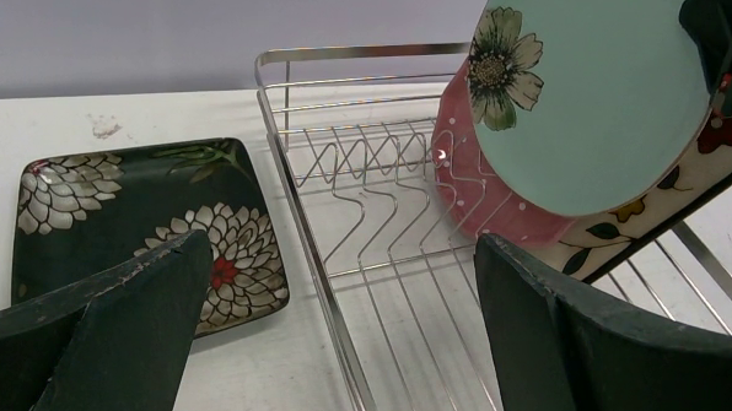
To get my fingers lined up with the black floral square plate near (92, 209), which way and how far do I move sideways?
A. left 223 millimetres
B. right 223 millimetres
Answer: A. left 223 millimetres
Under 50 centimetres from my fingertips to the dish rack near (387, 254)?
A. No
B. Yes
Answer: B. Yes
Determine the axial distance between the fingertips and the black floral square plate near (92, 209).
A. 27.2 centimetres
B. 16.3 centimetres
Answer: B. 16.3 centimetres
